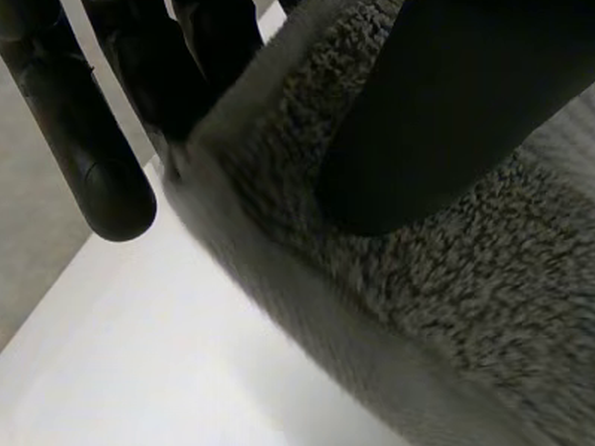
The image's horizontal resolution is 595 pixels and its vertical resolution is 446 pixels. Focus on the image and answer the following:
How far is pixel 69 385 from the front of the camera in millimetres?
517

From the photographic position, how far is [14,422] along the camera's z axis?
1.786 ft

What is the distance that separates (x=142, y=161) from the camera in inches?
27.55

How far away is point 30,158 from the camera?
637 mm

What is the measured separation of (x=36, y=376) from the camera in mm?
566

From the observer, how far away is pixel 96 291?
23.16 inches

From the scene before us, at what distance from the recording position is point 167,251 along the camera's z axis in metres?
0.538

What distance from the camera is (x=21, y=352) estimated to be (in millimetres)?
621

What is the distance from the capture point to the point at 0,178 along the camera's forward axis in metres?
0.627
